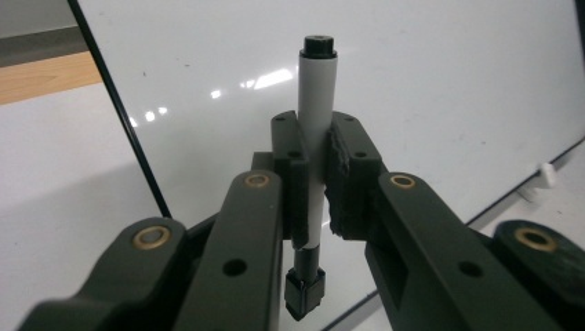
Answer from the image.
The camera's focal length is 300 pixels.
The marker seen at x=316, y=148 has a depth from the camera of 106mm.
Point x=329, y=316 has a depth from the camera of 168mm.
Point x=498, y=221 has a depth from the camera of 259mm.
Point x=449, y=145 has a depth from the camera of 209mm.
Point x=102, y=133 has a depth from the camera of 270mm.
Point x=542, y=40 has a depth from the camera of 260mm.
